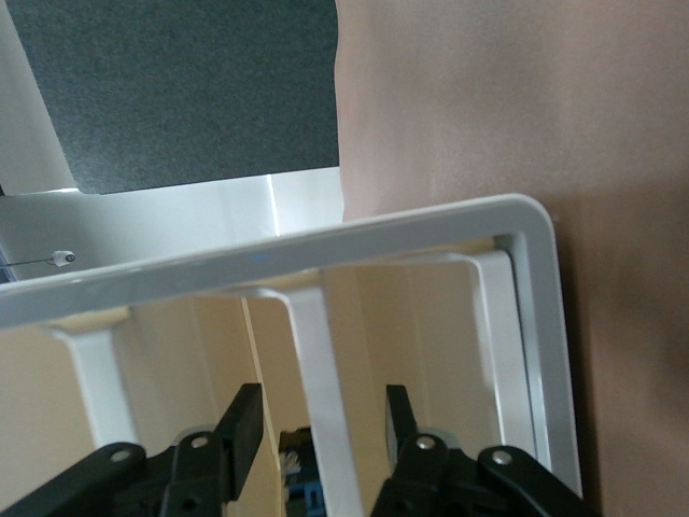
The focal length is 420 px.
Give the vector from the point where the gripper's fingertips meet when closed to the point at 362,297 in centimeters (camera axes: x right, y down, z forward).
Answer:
(1.7, -4.6, 2.9)

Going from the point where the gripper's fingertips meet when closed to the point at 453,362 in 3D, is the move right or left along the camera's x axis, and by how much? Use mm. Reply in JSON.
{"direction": "right", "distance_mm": 58}

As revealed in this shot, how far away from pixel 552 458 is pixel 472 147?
140mm

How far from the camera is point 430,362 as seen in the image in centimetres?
20.3

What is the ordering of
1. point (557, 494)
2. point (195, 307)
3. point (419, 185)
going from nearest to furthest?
point (557, 494) → point (195, 307) → point (419, 185)

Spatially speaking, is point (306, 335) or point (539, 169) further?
point (539, 169)

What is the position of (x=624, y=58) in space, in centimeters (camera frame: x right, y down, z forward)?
(7.6, -5.6, 11.4)

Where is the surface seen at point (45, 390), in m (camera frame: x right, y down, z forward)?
(-0.134, 0.057, 0.184)

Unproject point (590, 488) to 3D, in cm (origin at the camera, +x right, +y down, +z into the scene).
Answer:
(9.1, 8.5, 15.6)

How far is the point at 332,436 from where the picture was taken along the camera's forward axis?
0.460 ft

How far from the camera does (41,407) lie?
0.181 meters

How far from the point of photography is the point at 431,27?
9.09 inches

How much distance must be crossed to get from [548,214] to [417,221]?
5.7 centimetres

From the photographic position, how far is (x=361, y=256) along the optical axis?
133 mm

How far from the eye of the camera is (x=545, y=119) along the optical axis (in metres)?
0.150

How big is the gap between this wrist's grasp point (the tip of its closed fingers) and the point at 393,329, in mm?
59

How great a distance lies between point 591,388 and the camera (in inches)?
5.78

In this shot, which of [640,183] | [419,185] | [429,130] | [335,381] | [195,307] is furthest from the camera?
[419,185]

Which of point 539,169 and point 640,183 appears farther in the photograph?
point 539,169

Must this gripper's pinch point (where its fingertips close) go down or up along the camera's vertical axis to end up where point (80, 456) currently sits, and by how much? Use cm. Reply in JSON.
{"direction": "down", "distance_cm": 3.2}

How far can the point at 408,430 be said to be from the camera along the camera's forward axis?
0.415 feet

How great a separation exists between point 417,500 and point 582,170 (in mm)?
112

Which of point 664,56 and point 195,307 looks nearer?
point 664,56

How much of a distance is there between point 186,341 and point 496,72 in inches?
6.90

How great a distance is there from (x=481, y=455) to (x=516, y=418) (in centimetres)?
5.0

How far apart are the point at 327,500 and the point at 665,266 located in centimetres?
12.6

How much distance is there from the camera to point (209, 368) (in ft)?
0.662
